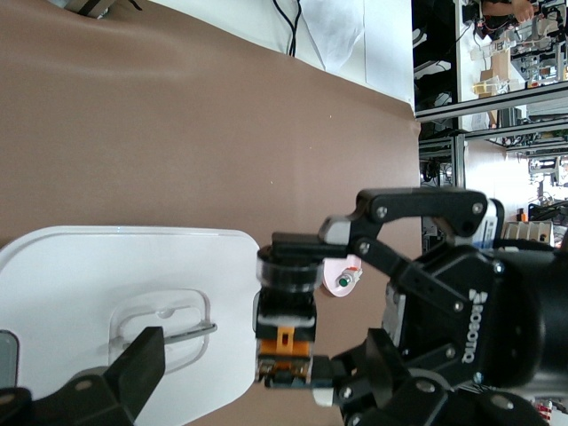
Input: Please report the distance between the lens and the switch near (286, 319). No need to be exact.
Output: About 0.16 metres.
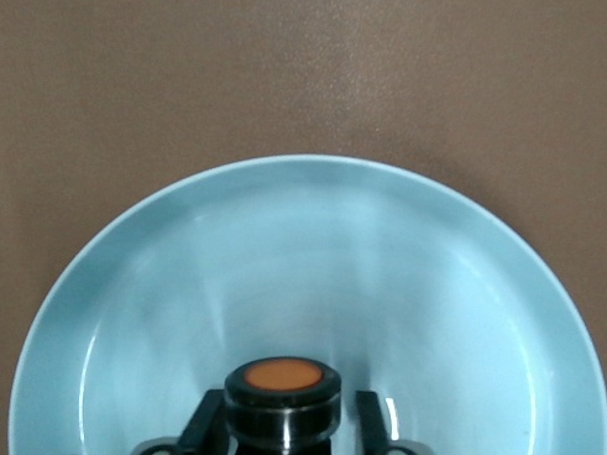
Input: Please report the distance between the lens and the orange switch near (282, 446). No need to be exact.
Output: About 0.12 metres.
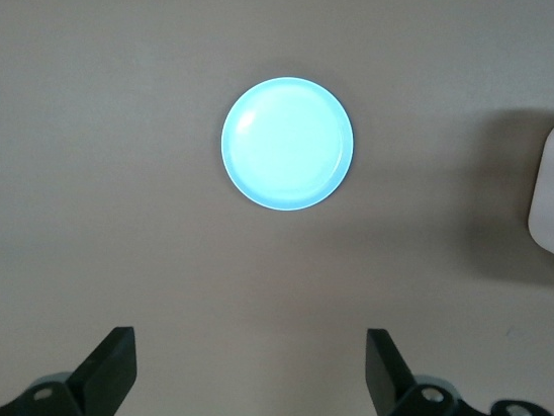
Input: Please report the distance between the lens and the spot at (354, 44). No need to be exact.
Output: About 0.54 metres.
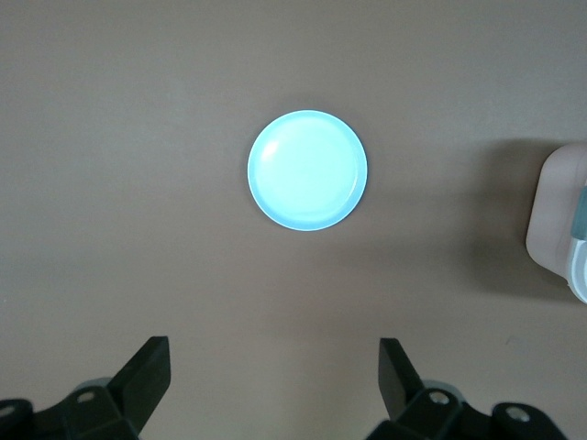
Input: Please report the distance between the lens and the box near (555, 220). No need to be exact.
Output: About 0.49 metres.
